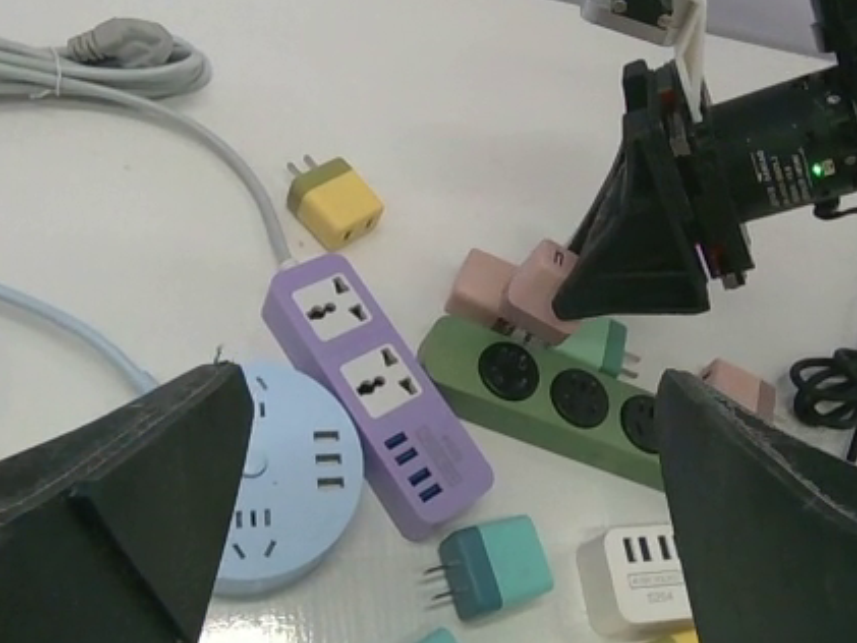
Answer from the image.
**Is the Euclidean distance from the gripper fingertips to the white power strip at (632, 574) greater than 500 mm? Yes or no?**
No

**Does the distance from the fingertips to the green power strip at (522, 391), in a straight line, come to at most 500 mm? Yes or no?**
Yes

